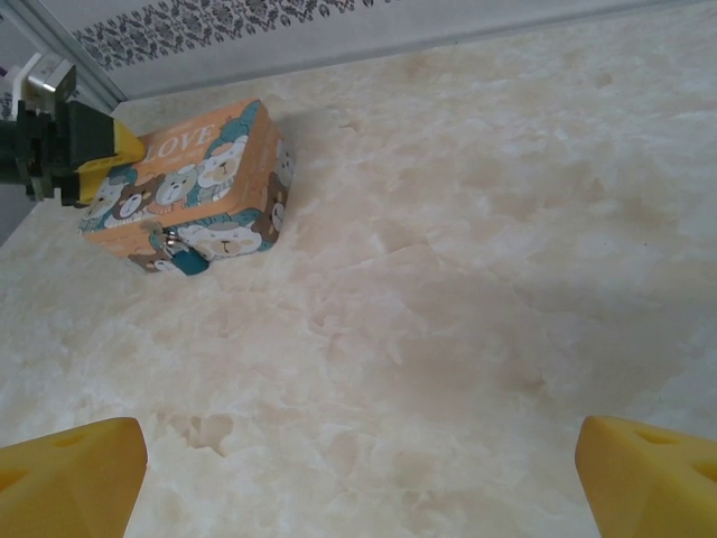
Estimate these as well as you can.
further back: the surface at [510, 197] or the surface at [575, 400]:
surface at [510, 197]
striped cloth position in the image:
No striped cloth visible.
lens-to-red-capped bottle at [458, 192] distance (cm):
No red-capped bottle in view.
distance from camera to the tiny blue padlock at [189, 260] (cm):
40.0
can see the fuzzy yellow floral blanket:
No.
